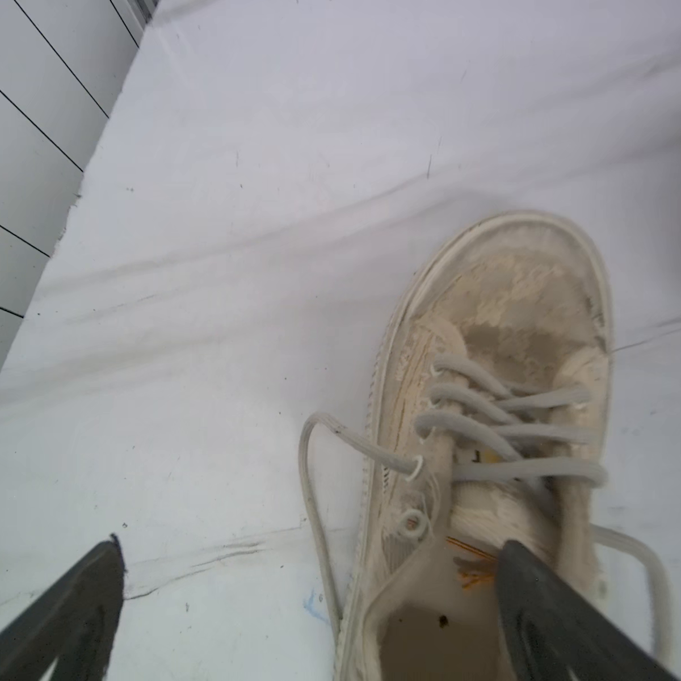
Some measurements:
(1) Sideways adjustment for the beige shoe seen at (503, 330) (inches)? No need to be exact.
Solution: right by 3
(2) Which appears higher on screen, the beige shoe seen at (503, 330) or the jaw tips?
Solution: the beige shoe seen at (503, 330)
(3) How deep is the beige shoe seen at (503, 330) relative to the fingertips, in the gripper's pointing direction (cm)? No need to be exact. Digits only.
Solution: 8
